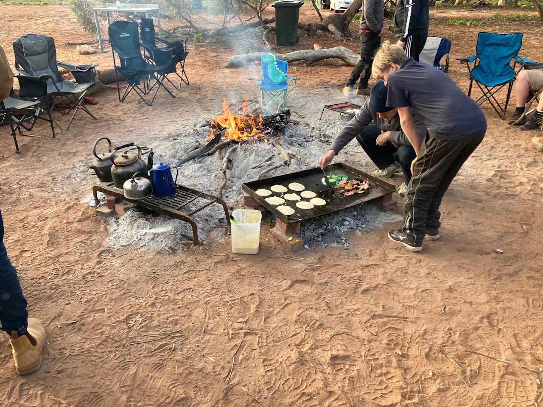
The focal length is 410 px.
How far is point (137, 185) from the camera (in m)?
3.572
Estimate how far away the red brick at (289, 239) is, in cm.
355.7
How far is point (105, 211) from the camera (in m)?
4.016
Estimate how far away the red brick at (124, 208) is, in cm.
396.1
